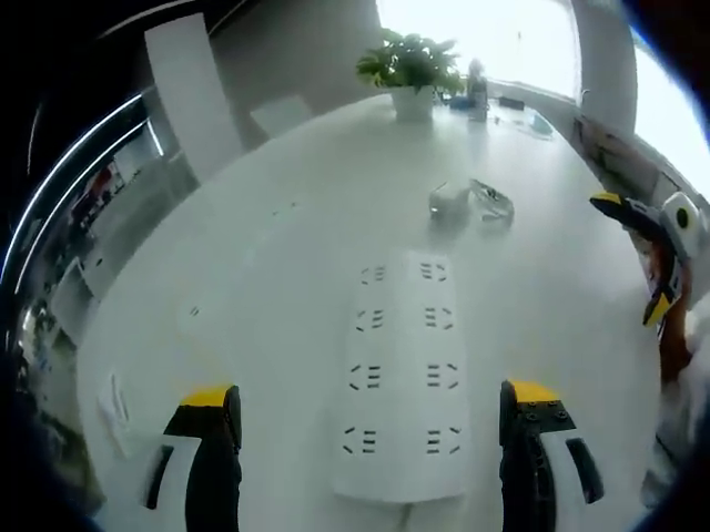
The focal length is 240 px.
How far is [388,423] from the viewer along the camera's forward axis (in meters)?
0.129

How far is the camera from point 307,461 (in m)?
0.136

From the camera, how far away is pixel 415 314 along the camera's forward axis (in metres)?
0.172

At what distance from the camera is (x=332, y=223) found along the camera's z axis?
31.6 cm

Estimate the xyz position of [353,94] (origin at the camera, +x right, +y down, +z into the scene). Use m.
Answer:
(-0.114, -1.835, 1.796)

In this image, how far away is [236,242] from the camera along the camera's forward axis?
33.9 cm

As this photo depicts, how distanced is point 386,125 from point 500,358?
2.390 ft

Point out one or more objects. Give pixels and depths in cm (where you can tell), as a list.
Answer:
- long white power strip [403, 371]: 14.8 cm
- white desk [276, 254]: 29.6 cm
- potted plant [409, 72]
- bottle [476, 87]

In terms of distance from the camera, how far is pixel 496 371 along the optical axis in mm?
159

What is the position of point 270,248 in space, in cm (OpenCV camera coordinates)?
(-13.2, -4.3, 30.7)

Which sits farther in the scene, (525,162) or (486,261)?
(525,162)

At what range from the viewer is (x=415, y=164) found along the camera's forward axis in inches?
15.87

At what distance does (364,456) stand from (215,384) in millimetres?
170

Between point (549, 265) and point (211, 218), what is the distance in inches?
23.99

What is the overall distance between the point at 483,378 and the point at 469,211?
0.727 ft

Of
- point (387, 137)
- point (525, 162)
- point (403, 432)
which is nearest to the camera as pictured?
point (403, 432)

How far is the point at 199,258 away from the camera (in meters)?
0.337

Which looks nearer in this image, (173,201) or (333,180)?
(333,180)
